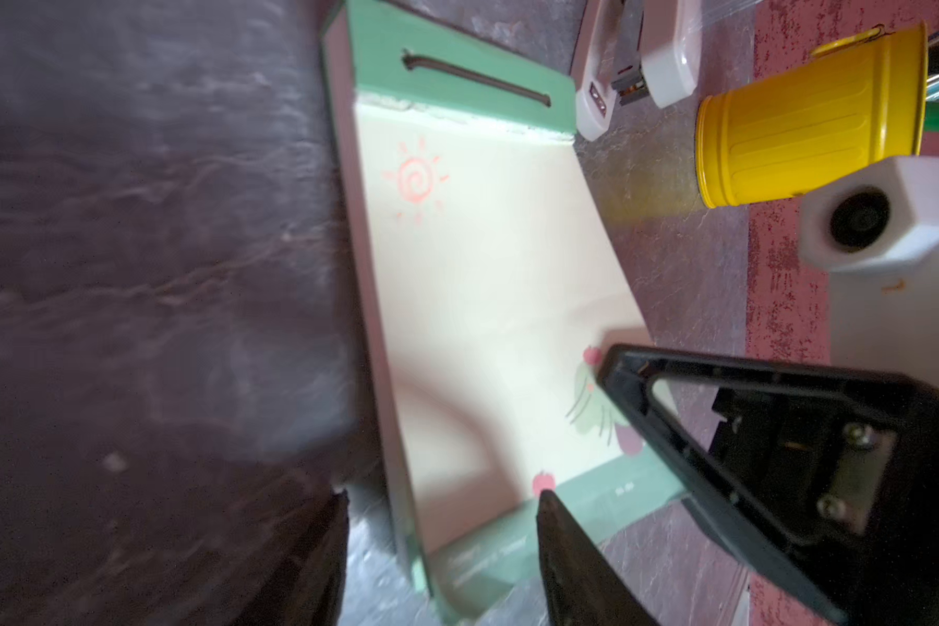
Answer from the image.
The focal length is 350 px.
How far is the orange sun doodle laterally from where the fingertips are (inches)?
It's 0.3 inches left.
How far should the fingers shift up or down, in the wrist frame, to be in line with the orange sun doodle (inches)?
Shift 3.0 inches up to line up.
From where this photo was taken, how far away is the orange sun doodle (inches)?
About 3.6 inches.
